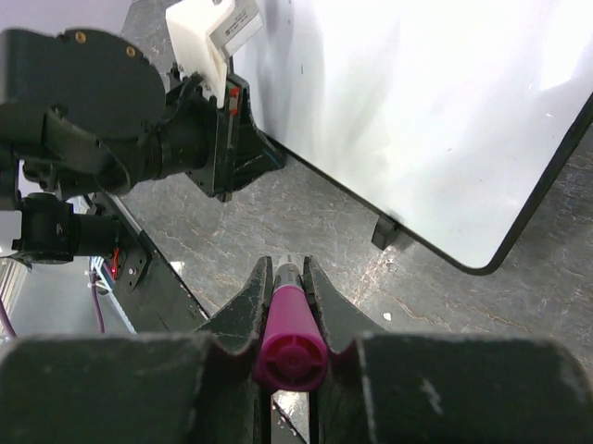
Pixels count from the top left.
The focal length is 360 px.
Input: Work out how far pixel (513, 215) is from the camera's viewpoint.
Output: 20.1 cm
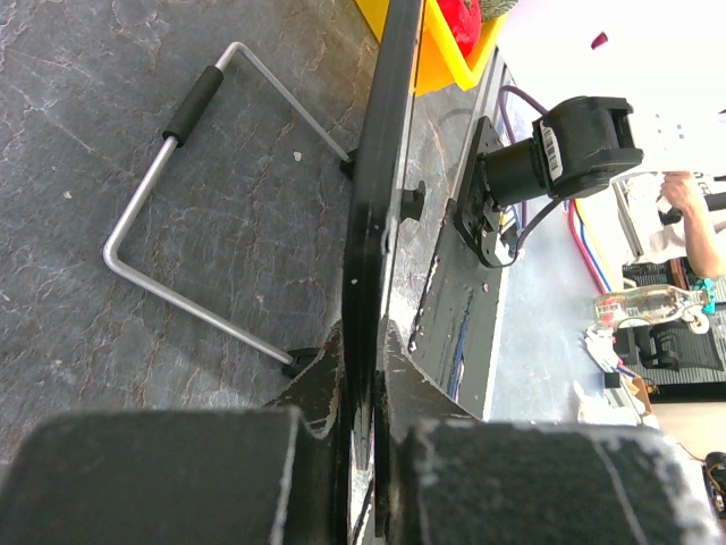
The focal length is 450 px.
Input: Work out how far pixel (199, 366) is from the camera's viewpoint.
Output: 19.9 cm
